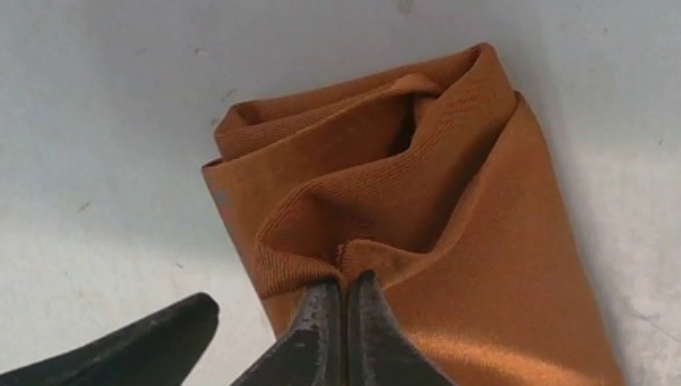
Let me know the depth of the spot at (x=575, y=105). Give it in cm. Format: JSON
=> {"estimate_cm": 15.9}
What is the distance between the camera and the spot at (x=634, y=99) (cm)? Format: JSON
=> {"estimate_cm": 15.4}
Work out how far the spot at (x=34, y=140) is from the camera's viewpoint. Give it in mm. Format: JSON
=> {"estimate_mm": 221}
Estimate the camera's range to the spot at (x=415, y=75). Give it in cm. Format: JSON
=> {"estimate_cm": 16.4}
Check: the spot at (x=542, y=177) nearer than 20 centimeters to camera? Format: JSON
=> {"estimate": true}
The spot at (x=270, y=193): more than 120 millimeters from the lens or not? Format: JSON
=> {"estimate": true}
